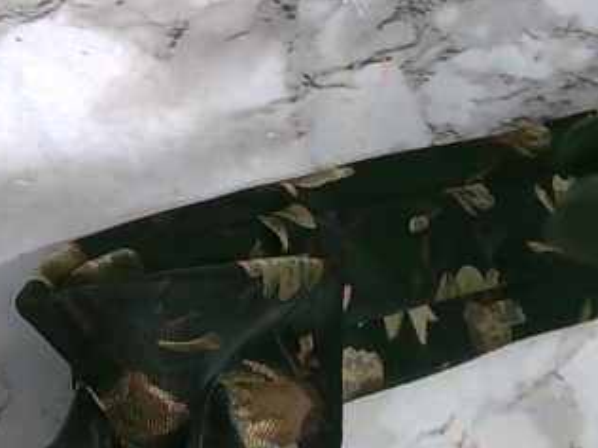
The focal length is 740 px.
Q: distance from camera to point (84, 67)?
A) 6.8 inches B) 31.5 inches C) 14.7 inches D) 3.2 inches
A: A)
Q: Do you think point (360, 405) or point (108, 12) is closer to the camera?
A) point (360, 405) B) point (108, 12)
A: B)
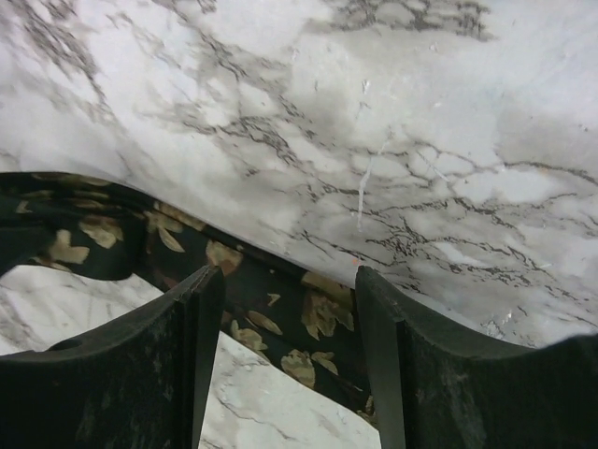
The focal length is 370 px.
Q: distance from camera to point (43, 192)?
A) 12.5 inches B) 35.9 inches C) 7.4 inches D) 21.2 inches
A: C)
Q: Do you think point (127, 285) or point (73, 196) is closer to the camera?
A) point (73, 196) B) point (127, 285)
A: A)
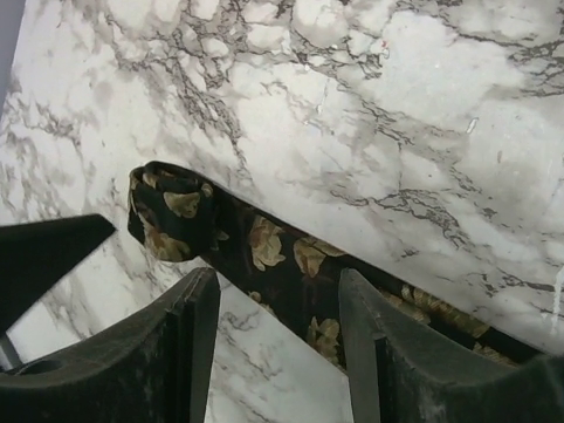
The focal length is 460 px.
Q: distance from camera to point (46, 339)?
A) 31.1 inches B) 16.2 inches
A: B)
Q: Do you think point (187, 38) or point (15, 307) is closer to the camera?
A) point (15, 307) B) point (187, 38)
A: A)
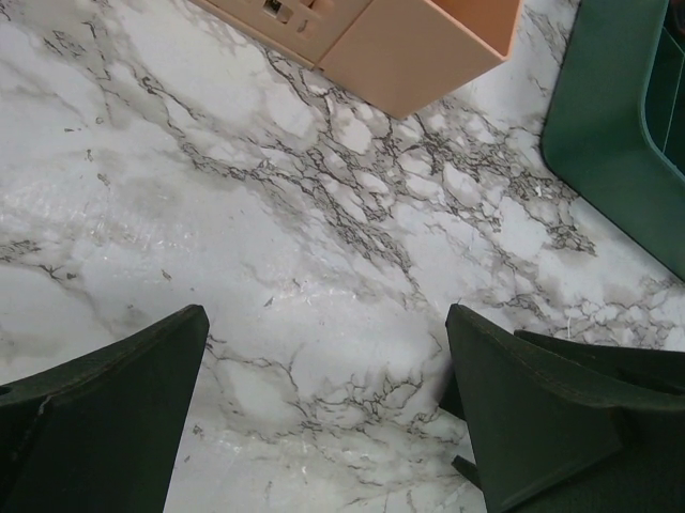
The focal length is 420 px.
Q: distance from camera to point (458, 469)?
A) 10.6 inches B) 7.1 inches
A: A)
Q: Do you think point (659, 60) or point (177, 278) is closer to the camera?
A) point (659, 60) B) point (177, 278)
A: B)
